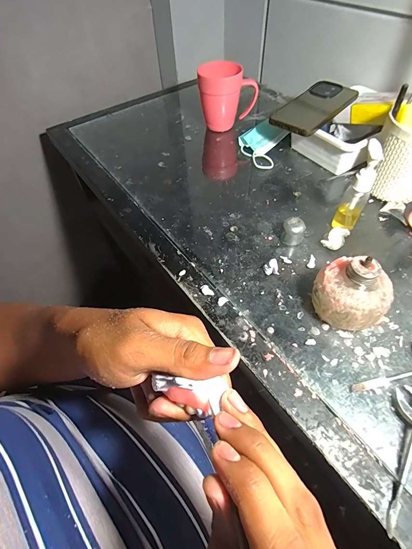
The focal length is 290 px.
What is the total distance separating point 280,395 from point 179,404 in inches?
5.68

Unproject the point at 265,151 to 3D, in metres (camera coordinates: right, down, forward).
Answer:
(0.107, -0.223, 0.524)

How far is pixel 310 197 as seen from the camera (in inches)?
17.88

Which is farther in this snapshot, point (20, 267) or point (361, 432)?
point (20, 267)

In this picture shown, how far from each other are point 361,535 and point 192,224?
416 mm

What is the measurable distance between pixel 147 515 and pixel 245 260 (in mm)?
280

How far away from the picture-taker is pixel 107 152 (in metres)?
0.548

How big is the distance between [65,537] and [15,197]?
2.422ft

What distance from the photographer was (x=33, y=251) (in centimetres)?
81.2

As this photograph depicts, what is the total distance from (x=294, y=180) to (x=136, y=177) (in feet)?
0.881

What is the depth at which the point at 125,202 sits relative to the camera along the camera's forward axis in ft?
1.530

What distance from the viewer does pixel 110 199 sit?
474mm

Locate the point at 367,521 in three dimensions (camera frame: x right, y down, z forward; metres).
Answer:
(0.172, 0.262, 0.307)

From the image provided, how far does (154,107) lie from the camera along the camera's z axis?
64.7 centimetres

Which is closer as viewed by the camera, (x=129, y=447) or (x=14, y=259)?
(x=129, y=447)

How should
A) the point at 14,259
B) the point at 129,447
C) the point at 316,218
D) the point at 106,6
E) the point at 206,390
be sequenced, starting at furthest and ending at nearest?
the point at 14,259 → the point at 106,6 → the point at 316,218 → the point at 129,447 → the point at 206,390

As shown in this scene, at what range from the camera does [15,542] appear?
0.555ft

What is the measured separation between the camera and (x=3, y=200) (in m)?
0.701

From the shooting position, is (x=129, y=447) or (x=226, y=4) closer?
(x=129, y=447)

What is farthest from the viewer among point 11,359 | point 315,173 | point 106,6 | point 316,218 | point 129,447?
point 106,6

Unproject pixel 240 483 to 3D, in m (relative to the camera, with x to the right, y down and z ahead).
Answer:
(0.015, 0.093, 0.129)

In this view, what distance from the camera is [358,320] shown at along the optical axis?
295 millimetres

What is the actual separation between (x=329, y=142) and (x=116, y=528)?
20.79 inches
